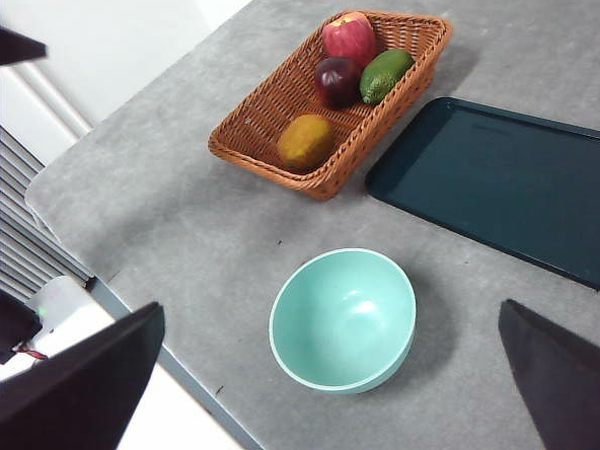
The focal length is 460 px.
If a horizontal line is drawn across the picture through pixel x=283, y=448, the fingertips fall above it.
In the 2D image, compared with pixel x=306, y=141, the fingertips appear lower.
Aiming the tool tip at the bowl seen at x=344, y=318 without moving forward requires 1.1 cm right and 17.2 cm down.
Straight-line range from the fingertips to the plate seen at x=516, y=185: 37.4 cm.
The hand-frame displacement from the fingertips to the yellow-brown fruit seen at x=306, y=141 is 2.8 cm left, 4.6 cm down and 39.8 cm forward.
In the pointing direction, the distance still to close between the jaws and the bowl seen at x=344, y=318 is 24.3 cm.
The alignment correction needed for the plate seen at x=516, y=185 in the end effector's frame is 18.0 cm right and 7.2 cm down.
